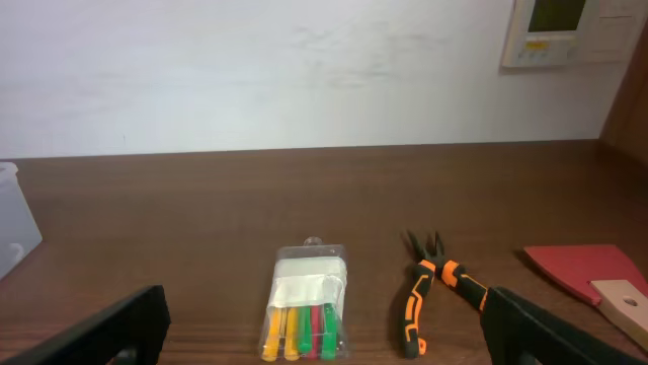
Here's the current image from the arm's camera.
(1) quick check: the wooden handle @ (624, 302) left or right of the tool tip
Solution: right
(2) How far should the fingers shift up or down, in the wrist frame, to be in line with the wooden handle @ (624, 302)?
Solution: 14.1 centimeters down
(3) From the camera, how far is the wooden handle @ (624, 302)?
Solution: roughly 28.2 centimeters
